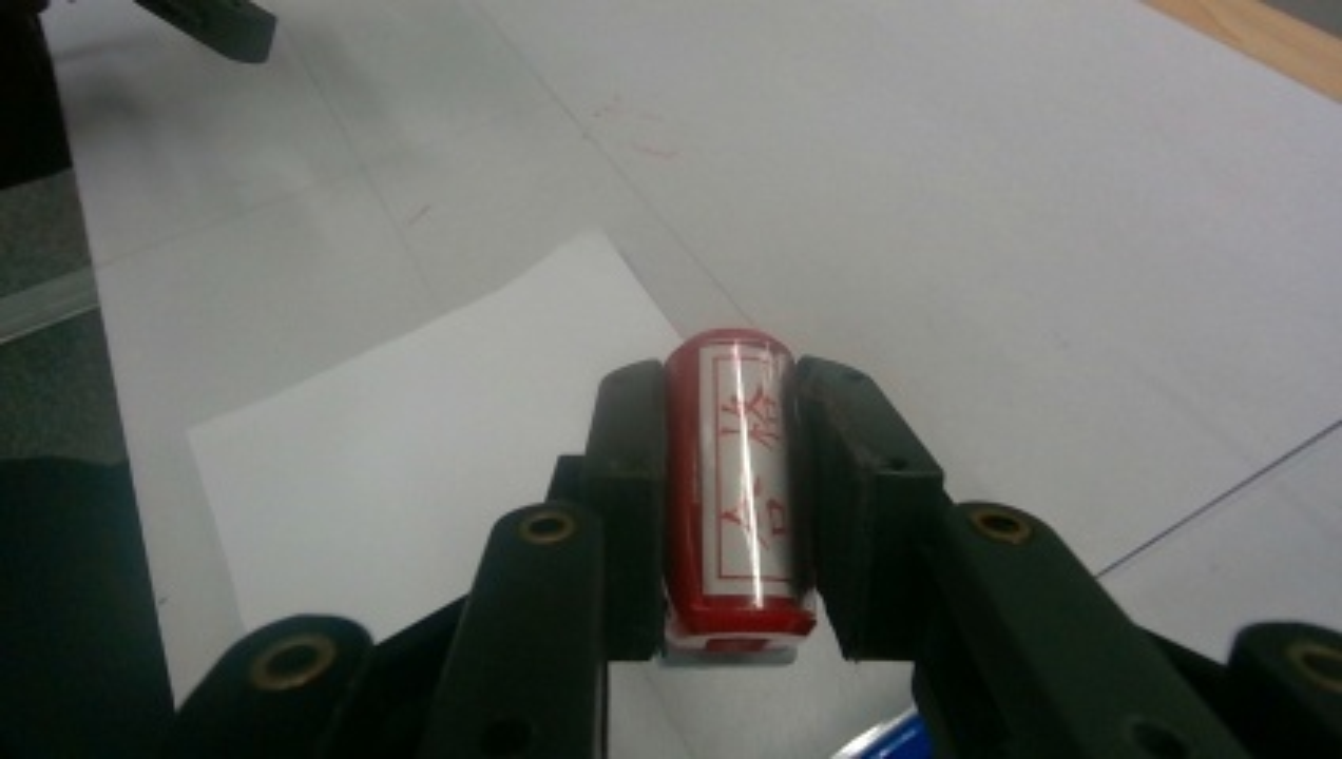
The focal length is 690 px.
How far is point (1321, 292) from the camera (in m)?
0.249
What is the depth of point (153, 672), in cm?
22.4
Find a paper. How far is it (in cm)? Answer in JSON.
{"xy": [365, 472], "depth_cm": 21.1}
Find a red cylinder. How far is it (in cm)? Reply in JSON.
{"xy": [739, 567], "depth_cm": 8.7}
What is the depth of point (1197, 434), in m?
0.217
